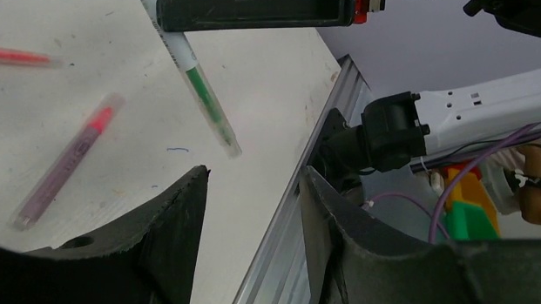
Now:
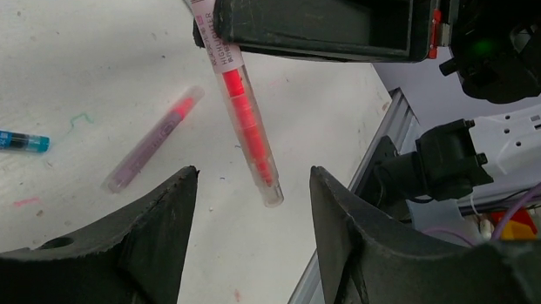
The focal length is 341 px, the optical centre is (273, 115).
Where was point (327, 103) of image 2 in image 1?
[269, 84]
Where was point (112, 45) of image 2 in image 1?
[3, 61]
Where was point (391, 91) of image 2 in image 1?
[340, 60]
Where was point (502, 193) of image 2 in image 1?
[450, 148]
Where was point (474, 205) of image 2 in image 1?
[424, 162]
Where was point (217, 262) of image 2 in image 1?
hidden
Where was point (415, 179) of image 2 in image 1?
[360, 154]
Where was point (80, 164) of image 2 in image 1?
out of view
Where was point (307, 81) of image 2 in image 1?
[247, 64]
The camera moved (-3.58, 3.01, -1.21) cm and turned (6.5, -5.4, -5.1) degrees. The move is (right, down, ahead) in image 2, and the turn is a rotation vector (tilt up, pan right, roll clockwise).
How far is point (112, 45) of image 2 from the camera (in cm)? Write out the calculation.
Match in image 1: (3, 61)
Lens distortion: small
Corrected for the turn = (3, 61) rotated by (-6.5, 5.4, 5.1) degrees = (59, 82)
Parallax in x = 59 - 112 = -53 px
Pixels from centre = 59 - 273 = -214 px
Depth = (focal length * move right - pixels from centre * move ahead) / parallax = (341 * (-3.58) - (-214) * (-1.21)) / (-53) = (-1220.78 - 258.94) / (-53) = -1479.72 / (-53) = 27.9 cm
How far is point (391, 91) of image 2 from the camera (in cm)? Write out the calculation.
Match in image 1: (340, 60)
Lens distortion: small
Corrected for the turn = (340, 60) rotated by (-6.5, 5.4, 5.1) degrees = (376, 106)
Parallax in x = 376 - 391 = -15 px
Pixels from centre = 376 - 273 = 103 px
Depth = (focal length * move right - pixels from centre * move ahead) / parallax = (341 * (-3.58) - 103 * (-1.21)) / (-15) = (-1220.78 - (-124.63)) / (-15) = -1096.15 / (-15) = 73.1 cm
